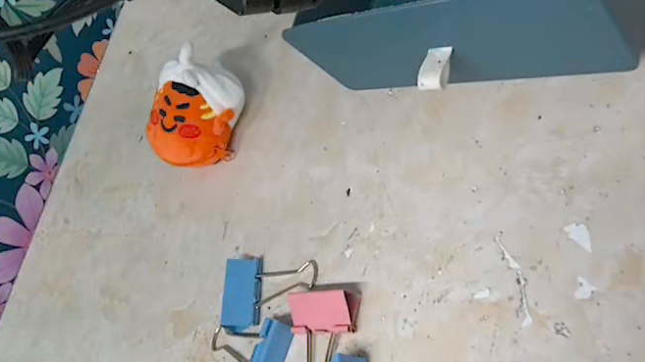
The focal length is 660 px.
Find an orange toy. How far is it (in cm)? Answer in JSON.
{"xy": [197, 96], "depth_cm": 58.7}
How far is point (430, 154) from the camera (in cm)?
44.7
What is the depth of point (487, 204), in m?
0.402
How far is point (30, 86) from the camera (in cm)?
91.7
